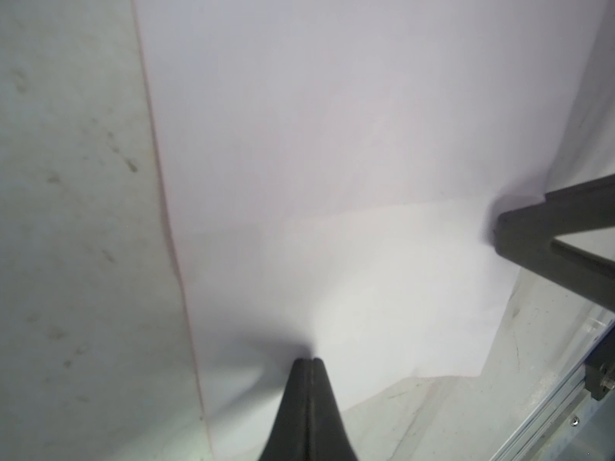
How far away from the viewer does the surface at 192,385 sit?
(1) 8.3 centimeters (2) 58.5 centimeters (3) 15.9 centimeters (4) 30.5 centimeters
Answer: (1)
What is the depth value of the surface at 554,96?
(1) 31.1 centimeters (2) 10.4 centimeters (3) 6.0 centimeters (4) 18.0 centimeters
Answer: (2)
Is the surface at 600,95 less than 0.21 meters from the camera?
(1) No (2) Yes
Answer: (2)
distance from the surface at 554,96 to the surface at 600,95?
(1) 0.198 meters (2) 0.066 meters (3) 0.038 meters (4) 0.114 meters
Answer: (3)
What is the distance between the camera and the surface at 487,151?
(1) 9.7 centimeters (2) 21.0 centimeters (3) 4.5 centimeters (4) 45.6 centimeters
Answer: (1)
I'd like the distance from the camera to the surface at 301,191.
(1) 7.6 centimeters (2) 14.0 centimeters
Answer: (1)
